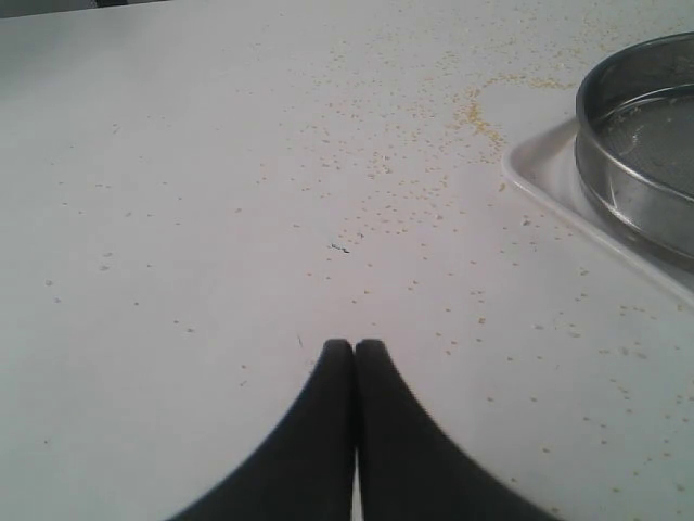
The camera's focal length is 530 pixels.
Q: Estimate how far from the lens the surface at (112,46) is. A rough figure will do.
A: 58 cm
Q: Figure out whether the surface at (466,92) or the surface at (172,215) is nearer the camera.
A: the surface at (172,215)
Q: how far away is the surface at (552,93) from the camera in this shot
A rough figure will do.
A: 42 cm
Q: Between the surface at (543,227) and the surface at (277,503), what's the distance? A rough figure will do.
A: 29 cm
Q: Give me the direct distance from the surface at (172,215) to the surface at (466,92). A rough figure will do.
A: 25 cm
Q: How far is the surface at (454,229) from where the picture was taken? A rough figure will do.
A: 33 cm
